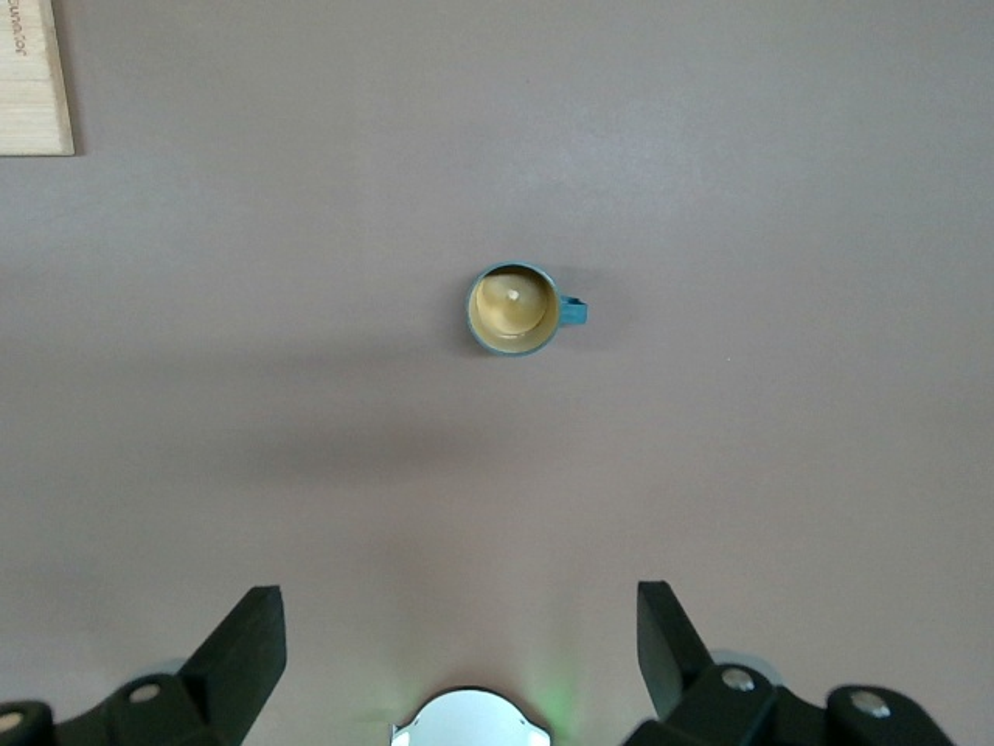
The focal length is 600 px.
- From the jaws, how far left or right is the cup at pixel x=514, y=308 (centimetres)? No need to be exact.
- That's 3 cm to the right.
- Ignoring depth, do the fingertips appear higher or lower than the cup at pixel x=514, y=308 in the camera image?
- The fingertips are lower in the camera image.
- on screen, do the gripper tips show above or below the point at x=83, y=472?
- In the frame, the gripper tips are below the point at x=83, y=472.
